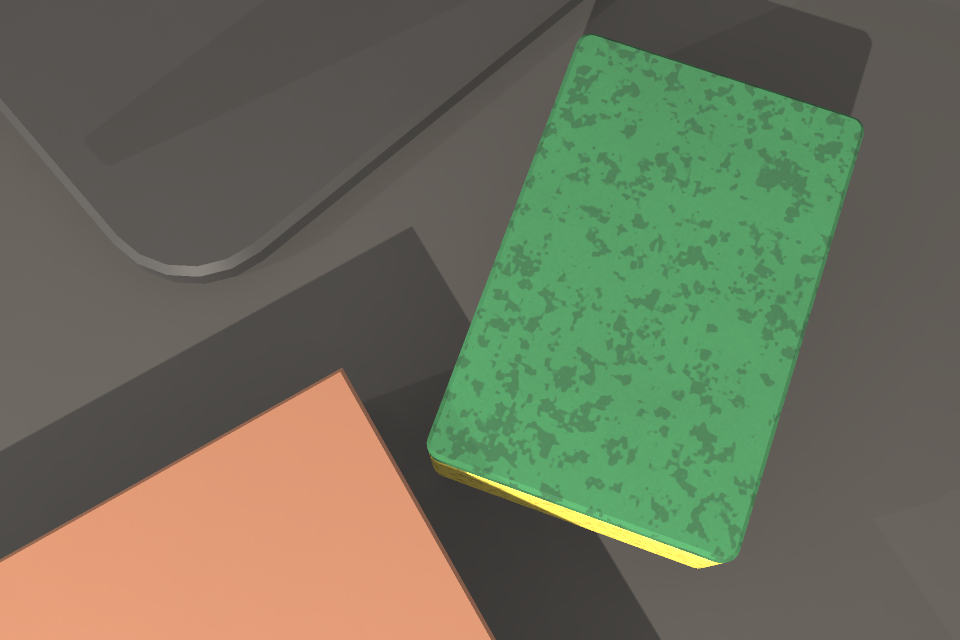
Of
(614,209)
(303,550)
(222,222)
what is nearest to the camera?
(303,550)

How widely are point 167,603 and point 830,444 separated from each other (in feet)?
0.511

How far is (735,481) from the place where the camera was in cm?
23.4

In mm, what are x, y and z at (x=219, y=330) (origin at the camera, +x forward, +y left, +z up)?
(276, 64, -3)

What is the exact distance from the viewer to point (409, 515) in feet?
0.740

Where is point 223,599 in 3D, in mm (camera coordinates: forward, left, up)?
(221, 51, -55)

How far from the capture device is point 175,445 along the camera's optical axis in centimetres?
26.9

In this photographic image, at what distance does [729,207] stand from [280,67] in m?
0.118

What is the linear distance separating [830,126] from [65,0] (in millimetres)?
194

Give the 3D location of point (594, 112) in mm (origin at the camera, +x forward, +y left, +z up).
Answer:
(256, -26, 48)

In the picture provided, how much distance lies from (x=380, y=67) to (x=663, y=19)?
0.254 ft

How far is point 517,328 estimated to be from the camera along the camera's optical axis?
243 mm

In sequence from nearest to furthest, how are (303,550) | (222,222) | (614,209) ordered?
1. (303,550)
2. (614,209)
3. (222,222)

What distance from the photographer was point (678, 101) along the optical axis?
0.257m

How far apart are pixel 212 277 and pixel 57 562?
0.263 feet

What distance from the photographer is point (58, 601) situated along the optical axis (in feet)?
0.726

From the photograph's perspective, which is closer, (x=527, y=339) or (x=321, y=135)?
(x=527, y=339)

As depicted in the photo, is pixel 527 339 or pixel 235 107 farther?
pixel 235 107

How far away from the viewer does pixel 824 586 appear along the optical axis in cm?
26.0

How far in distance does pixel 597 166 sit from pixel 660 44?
2.43 inches

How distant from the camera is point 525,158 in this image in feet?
0.944

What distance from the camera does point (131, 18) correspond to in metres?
0.288
